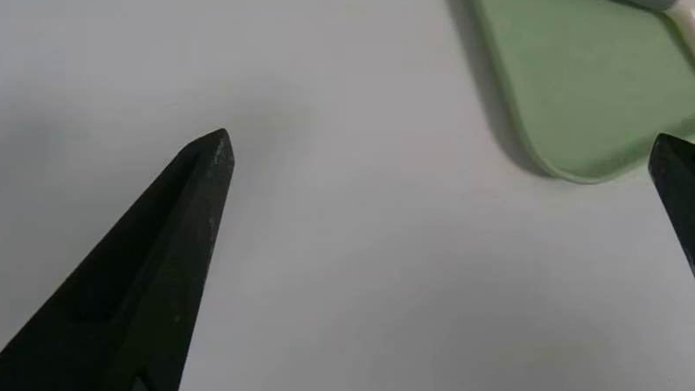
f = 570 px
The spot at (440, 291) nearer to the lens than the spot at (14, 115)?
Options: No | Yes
No
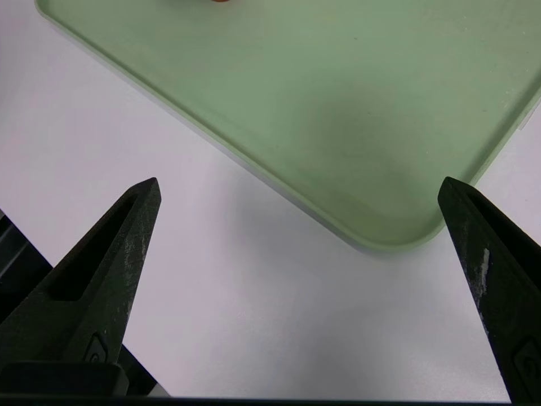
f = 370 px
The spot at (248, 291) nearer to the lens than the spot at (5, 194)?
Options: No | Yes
Yes
